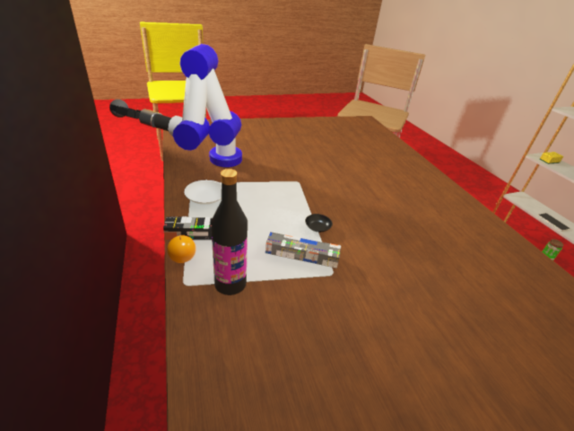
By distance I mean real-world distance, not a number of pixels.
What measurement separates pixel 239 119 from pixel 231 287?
27.50 inches

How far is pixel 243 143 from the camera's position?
1.444 meters

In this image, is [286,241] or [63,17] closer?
[286,241]

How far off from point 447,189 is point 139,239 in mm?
1529

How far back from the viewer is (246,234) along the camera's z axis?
0.716 meters

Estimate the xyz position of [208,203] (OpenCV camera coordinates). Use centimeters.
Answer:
(-23.7, -3.7, 103.8)

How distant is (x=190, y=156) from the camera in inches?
51.54

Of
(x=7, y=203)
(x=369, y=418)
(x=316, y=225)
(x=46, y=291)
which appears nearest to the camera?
(x=369, y=418)

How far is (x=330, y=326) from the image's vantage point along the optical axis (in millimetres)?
750

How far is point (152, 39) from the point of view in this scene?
7.930 ft

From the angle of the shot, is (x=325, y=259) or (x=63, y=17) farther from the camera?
(x=63, y=17)

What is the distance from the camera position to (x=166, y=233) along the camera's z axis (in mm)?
910

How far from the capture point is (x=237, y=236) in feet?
2.273

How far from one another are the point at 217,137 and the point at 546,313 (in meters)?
1.081

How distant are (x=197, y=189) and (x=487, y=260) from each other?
0.896 m

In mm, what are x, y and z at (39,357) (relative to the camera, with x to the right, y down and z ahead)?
(-523, 301, 725)

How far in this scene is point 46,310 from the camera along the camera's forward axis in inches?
30.67
